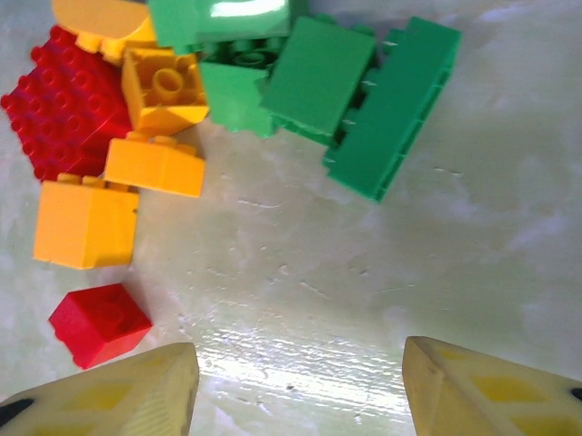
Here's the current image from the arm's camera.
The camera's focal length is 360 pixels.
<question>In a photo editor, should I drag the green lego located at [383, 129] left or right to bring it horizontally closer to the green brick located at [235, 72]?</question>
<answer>left</answer>
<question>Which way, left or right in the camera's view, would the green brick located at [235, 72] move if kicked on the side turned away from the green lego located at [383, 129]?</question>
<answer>right</answer>
